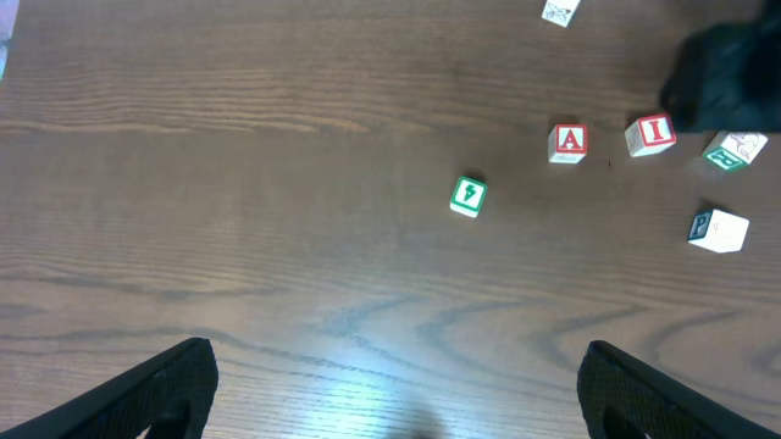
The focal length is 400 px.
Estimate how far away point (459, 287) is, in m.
0.407
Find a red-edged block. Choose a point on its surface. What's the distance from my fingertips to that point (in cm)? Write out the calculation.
Where the fingertips would meet: pixel (389, 360), depth ≈ 9.5 cm
Red-edged block: pixel (652, 138), depth ≈ 37.6 cm
Forward = object depth - fingertip depth = 37.6 - 9.5 = 28.1 cm
Right of the fingertips ≈ 24.9 cm
Down from the fingertips ≈ -11.1 cm
Straight-line distance = √(forward² + right² + down²) = √(28.1² + 24.9² + (-11.1)²) = 39.2 cm
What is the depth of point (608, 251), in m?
0.394
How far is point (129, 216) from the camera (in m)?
0.472
